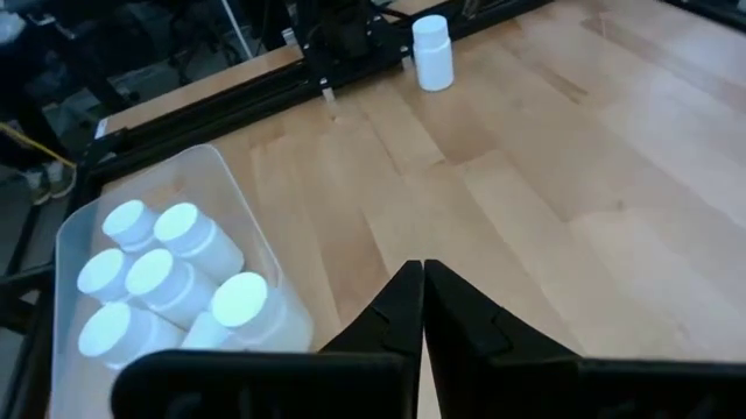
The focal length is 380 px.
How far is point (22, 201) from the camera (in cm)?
202.3
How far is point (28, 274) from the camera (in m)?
0.35
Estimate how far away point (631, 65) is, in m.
0.38
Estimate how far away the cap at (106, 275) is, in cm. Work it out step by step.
Actual size ~ 3.5 cm
Endpoints: (96, 296), (119, 251)
Size in the image = sqrt((119 - 96)**2 + (296 - 251)**2) = 51 px
Depth = focal length * actual size / size in the image = 380 * 3.5 / 51 = 26.1 cm
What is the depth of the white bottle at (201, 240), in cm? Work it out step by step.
Actual size ~ 3.7 cm
Endpoints: (187, 260), (216, 222)
Size in the image = sqrt((216 - 187)**2 + (260 - 222)**2) = 48 px
Depth = focal length * actual size / size in the image = 380 * 3.7 / 48 = 29.3 cm
